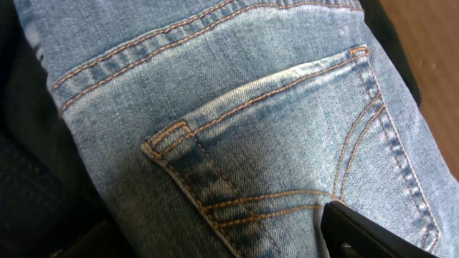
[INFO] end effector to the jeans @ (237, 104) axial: 1.9 cm
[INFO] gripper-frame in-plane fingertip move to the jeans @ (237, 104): right by 0.4 cm / up by 4.0 cm
